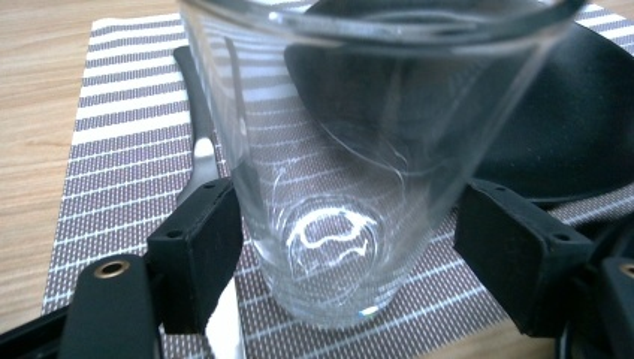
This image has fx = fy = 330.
Operator: Find the depth of pixel (458, 319). Tell me briefly.
Robot: 12.1 cm or so.
Operator: Distance between pixel (23, 216) and pixel (192, 319) please
Tell me briefly.
Robot: Roughly 12.9 cm.
Operator: depth of pixel (609, 217)
Tell me briefly.
Robot: I'd estimate 14.9 cm.
Operator: Pixel (50, 181) — depth? Tell me briefly.
Robot: That's 15.7 cm.
Operator: What's the camera depth reading for pixel (12, 123)? Tell me briefly.
Robot: About 18.3 cm from the camera.
Operator: Work out how far pixel (23, 216) is from the camera's viewpoint. Tell me briefly.
Robot: Roughly 14.5 cm.
